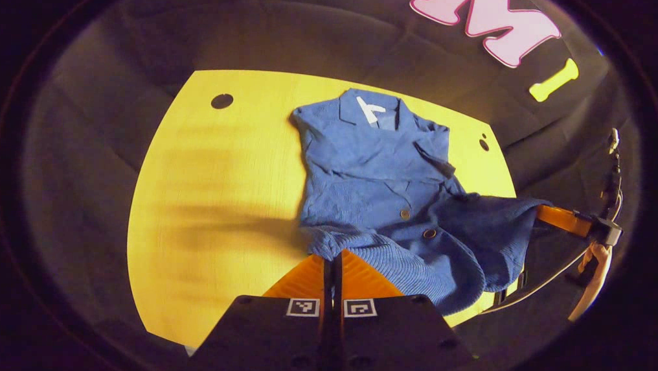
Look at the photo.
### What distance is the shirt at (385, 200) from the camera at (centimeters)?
Roughly 40.7 cm.

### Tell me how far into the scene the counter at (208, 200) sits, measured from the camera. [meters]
Roughly 0.329 m.

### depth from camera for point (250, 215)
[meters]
Roughly 0.341 m.

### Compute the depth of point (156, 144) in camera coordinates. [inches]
Roughly 13.3 in.

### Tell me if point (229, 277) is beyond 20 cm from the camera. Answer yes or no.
Yes.

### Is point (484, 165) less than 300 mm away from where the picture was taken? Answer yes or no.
No.

